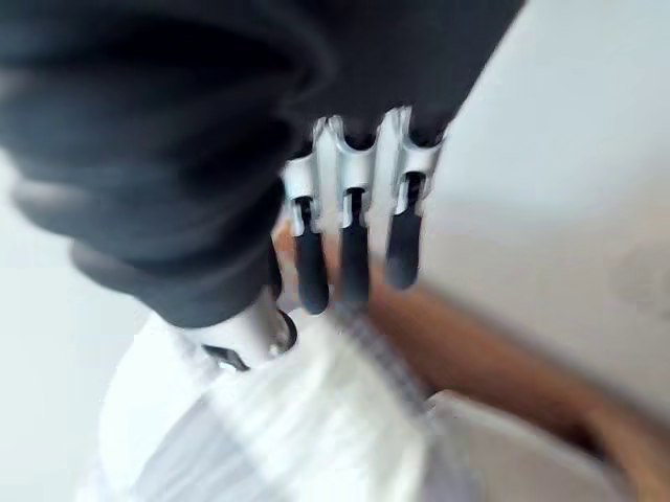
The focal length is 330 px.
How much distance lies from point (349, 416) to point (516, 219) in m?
0.336

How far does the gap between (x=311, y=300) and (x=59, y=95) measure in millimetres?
129

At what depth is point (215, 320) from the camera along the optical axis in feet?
0.343

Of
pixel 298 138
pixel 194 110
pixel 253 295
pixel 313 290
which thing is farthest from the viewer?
pixel 313 290

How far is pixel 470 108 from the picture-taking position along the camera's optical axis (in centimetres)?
40.4

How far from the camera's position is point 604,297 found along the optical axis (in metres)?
0.441

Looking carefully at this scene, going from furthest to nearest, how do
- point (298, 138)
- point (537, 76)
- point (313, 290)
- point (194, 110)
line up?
point (537, 76) > point (313, 290) > point (298, 138) > point (194, 110)

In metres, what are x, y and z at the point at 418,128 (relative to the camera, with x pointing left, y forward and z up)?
(-0.031, 0.102, 0.043)

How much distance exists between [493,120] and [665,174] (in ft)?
0.660

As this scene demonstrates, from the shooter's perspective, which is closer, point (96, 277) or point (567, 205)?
point (96, 277)

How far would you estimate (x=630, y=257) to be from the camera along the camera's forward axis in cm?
41.4

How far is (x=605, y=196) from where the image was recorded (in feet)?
1.307

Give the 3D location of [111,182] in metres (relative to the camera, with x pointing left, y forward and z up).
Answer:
(0.035, 0.057, 0.014)

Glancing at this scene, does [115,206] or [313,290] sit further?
[313,290]

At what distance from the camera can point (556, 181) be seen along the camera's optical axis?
0.407 m

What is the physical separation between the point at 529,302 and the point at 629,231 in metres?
0.142

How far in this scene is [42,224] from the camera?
0.069 metres

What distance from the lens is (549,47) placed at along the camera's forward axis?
363mm

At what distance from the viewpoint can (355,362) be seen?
0.337 m

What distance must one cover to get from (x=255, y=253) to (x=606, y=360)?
58.9 centimetres

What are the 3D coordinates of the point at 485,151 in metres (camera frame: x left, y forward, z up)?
(-0.209, 0.416, 0.145)

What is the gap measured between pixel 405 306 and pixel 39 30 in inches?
18.92

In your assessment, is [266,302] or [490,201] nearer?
[266,302]
